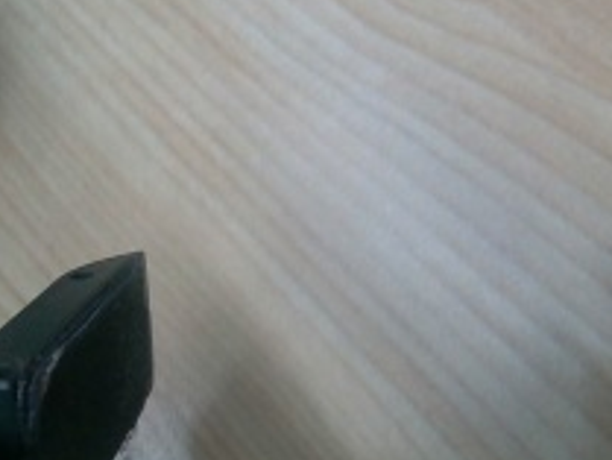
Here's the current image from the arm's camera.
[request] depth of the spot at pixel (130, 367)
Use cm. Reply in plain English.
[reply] The distance from the camera to the spot at pixel (130, 367) is 8.8 cm.
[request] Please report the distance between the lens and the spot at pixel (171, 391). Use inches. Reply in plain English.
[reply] The distance between the lens and the spot at pixel (171, 391) is 4.5 in.
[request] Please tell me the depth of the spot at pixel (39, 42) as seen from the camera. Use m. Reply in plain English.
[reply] The spot at pixel (39, 42) sits 0.161 m from the camera.
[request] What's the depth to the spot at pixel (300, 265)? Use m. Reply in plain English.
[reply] From where the picture was taken, the spot at pixel (300, 265) is about 0.123 m away.
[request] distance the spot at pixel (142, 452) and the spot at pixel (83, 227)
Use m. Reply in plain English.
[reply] The direct distance between the spot at pixel (142, 452) and the spot at pixel (83, 227) works out to 0.049 m.
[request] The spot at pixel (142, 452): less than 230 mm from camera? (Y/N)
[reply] Y
